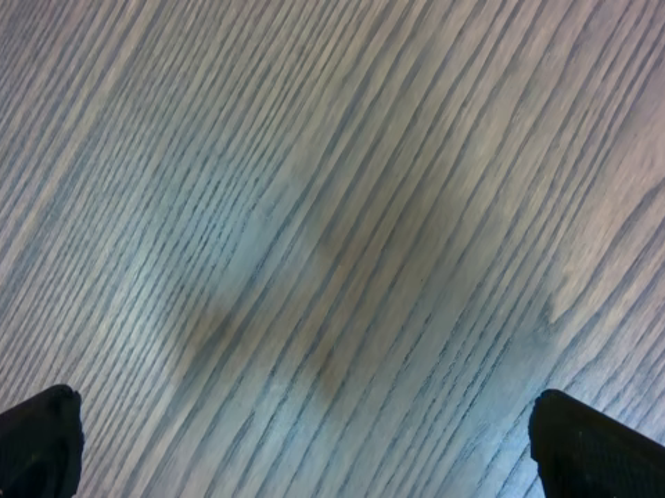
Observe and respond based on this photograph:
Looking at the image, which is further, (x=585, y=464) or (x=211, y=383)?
(x=211, y=383)

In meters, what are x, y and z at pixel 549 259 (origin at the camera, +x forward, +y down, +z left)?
(0.198, 0.004, -0.094)

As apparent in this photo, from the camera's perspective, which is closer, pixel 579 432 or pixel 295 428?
pixel 579 432

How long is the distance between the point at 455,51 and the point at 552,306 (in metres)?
0.119

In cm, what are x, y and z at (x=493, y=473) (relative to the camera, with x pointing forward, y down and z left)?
(19.6, 9.7, -7.0)

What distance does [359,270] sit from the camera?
194 millimetres

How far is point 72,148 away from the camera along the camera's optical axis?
7.46 inches

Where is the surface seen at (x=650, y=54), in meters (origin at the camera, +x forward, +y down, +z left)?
(0.200, -0.085, -0.139)

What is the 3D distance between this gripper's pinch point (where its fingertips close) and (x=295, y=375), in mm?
101

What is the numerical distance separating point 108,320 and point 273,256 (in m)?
0.076

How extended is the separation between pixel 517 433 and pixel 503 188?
0.349 feet

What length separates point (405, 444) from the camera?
0.639 ft

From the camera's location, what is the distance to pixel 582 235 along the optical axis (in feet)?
0.652

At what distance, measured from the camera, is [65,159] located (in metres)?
0.189

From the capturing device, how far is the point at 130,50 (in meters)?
0.191

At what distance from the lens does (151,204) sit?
0.626ft

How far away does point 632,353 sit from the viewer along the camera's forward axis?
0.199 metres

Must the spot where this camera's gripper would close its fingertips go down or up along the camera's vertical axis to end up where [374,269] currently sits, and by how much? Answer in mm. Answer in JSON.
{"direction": "up", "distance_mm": 26}

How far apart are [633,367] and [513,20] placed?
6.33 inches

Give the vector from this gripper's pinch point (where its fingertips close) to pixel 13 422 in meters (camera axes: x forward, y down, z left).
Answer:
(-0.023, -0.006, 0.049)

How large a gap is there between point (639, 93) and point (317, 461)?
21.3 centimetres

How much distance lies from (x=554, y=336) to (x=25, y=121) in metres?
0.248

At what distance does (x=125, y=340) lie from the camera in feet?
0.624

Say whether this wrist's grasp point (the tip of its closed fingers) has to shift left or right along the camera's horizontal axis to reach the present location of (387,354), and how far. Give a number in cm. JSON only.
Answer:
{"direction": "right", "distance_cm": 2.7}

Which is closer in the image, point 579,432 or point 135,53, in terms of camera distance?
point 579,432
